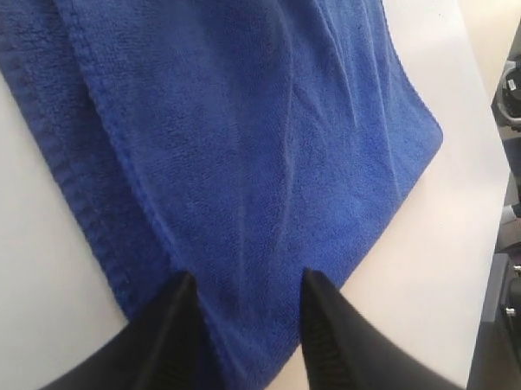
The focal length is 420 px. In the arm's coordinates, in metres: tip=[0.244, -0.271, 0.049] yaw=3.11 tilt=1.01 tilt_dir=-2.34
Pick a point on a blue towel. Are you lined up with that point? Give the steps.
Blue towel: at (237, 143)
Spot straight below the gripper: (167, 306)
Gap right in the picture ~ 0.021 m
Gap up in the picture ~ 0.063 m
Picture right, in the arm's axes = (cos(yaw), sin(yaw)) = (cos(3.11), sin(3.11)) = (-1.000, 0.032)
Picture up, in the arm's axes = (-sin(yaw), cos(yaw)) = (-0.032, -1.000)
Move = gap right * picture right + gap up * picture up = 0.021 * (-1.000, 0.032) + 0.063 * (-0.032, -1.000) = (-0.023, -0.062) m
Target = tip + move = (0.244, -0.271) + (-0.023, -0.062) = (0.221, -0.333) m
Length of the move = sqrt((-0.023)**2 + (-0.062)**2) = 0.066 m
Lined up (within 0.02 m)? 0.066 >= 0.02, so no
